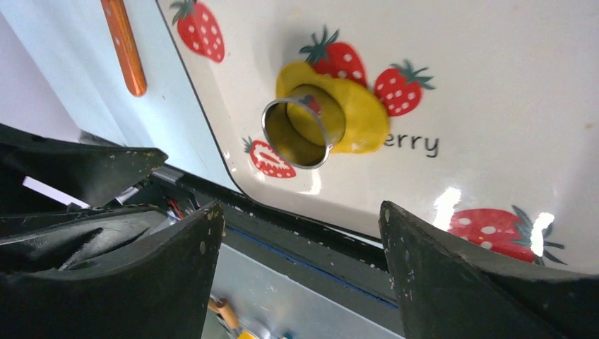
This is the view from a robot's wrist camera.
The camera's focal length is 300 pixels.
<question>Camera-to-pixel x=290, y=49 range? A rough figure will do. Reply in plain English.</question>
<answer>It's roughly 0.23 meters from the lens.</answer>
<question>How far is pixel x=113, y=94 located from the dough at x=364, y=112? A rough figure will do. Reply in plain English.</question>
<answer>They're about 0.42 meters apart.</answer>
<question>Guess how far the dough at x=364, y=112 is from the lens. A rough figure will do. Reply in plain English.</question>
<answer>0.22 meters from the camera.</answer>
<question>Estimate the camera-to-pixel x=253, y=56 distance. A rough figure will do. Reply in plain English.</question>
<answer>About 0.26 meters.</answer>
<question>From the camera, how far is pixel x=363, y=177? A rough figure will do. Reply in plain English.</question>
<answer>That's 0.26 meters.</answer>
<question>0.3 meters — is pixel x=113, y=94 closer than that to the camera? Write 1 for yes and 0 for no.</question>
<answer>0</answer>
